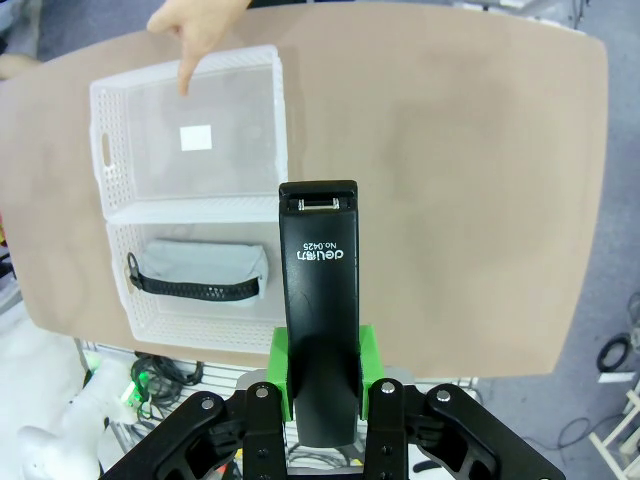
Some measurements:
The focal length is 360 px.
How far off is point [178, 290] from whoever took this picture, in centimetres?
~48.1cm

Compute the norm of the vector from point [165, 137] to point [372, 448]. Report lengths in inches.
~21.2in

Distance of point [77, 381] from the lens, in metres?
~1.748m

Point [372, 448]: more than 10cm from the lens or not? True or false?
false

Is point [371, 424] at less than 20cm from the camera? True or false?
true

